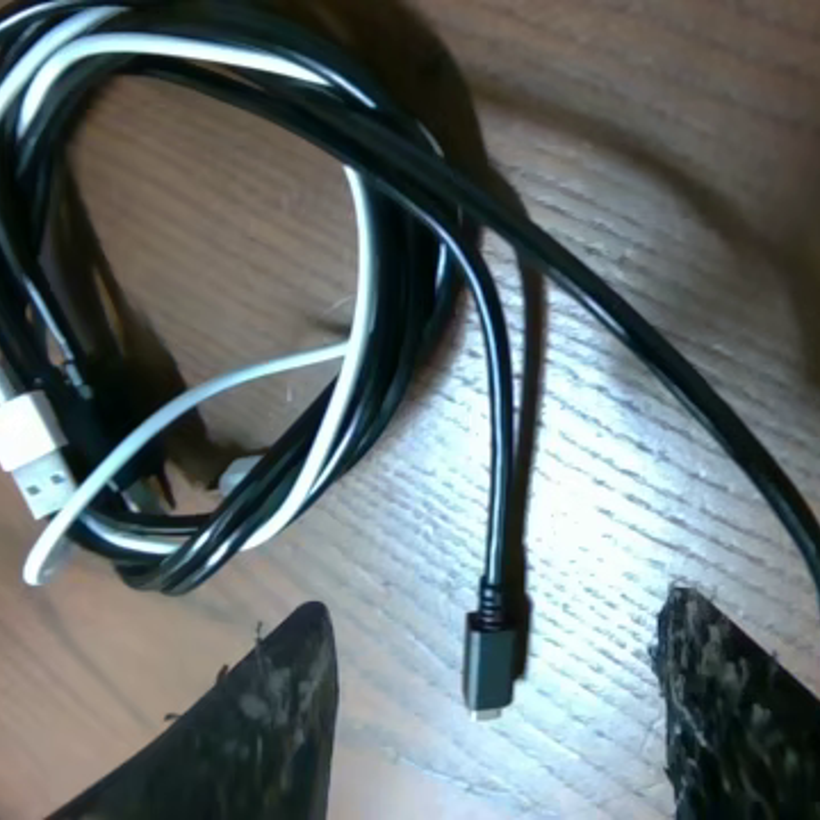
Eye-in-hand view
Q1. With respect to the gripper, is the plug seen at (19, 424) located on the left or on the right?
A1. left

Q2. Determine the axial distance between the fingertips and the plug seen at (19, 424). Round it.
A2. around 3 in

